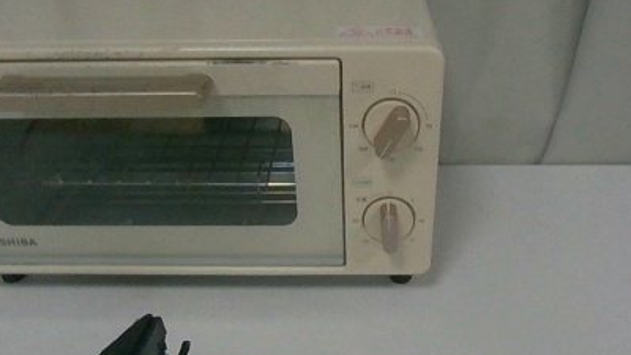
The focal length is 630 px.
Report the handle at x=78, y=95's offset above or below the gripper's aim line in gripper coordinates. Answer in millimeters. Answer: down: 73 millimeters
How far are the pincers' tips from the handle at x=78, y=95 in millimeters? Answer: 323 millimeters
